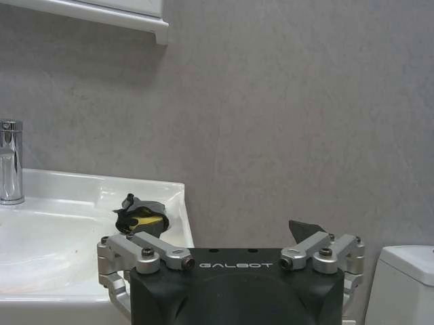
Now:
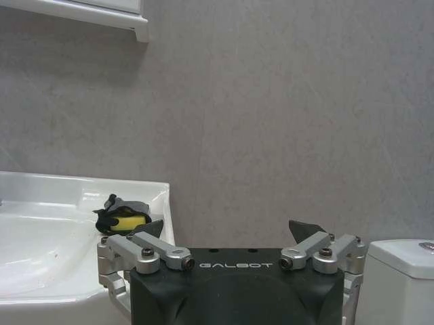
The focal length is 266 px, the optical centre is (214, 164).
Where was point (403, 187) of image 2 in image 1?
[418, 192]
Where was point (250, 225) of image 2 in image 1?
[262, 227]
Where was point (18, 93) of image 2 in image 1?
[41, 93]
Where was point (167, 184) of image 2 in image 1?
[183, 185]
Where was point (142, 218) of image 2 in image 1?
[160, 218]
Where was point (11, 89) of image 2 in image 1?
[34, 89]
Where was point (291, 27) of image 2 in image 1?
[309, 30]
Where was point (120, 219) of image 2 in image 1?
[139, 219]
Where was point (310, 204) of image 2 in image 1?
[323, 207]
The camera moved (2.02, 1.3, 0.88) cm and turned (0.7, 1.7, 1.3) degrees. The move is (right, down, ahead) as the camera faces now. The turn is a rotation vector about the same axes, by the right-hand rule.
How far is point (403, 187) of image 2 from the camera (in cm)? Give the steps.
Match in image 1: (418, 192)
Lens distortion: small
With the camera's turn undone = (418, 192) rotated by (-0.7, -1.7, -1.3) degrees = (407, 190)
Parallax in x = 407 - 403 = 4 px, too small to triangulate
Depth by eye ~ 91.0 cm
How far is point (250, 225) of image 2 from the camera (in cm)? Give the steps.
Match in image 1: (262, 227)
Lens distortion: small
With the camera's turn undone = (262, 227) rotated by (-0.7, -1.7, -1.3) degrees = (255, 229)
Parallax in x = 255 - 250 = 5 px, too small to triangulate
Depth by eye ~ 80.7 cm
